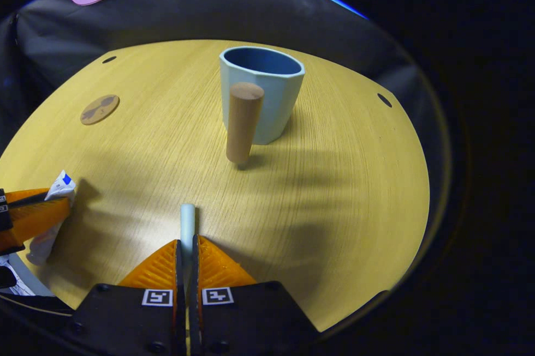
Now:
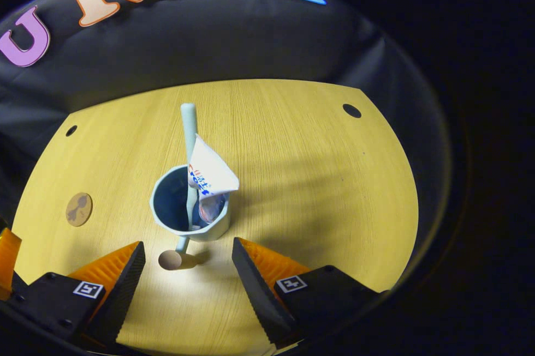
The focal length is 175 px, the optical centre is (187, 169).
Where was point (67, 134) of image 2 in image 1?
[103, 62]
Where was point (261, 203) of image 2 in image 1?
[306, 126]
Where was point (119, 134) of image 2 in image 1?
[163, 61]
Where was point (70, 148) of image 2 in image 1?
[103, 72]
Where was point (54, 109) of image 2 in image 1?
[95, 45]
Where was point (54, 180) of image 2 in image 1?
[75, 95]
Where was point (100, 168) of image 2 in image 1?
[135, 81]
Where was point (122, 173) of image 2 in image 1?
[160, 84]
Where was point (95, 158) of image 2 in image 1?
[131, 75]
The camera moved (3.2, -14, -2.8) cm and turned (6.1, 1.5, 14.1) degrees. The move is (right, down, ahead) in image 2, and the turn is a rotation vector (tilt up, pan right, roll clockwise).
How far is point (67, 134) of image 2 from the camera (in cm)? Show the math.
Match in image 1: (103, 62)
Lens distortion: too large to triangulate
Depth ≈ 50.9 cm
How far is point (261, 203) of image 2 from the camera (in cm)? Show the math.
Match in image 1: (306, 126)
Lens distortion: too large to triangulate
Depth ≈ 23.4 cm
